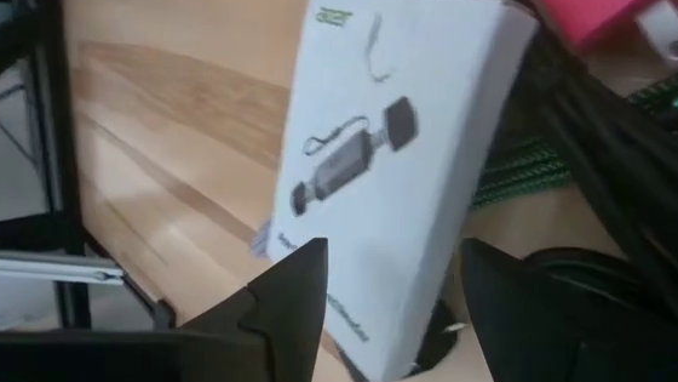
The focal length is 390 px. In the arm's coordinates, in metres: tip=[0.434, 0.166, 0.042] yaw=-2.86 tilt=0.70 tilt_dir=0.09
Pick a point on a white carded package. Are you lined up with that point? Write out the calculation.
White carded package: pixel (409, 55)
Where the gripper would land if it went straight down: (406, 247)
Gap right in the image ≈ -0.005 m
Gap up in the image ≈ 0.052 m
Image right, in the arm's axes = (cos(yaw), sin(yaw)) = (cos(-2.86), sin(-2.86)) = (-0.961, -0.278)
Image up, in the arm's axes = (-sin(yaw), cos(yaw)) = (0.278, -0.961)
Move = gap right · image right + gap up · image up = -0.005 · (-0.961, -0.278) + 0.052 · (0.278, -0.961) = (0.019, -0.049) m
New position = tip + move = (0.434, 0.166) + (0.019, -0.049) = (0.453, 0.117) m
Length of the move = √(0.019² + (-0.049)²) = 0.053 m
Lined up (within 0.02 m)? 0.053 ≥ 0.02, so no
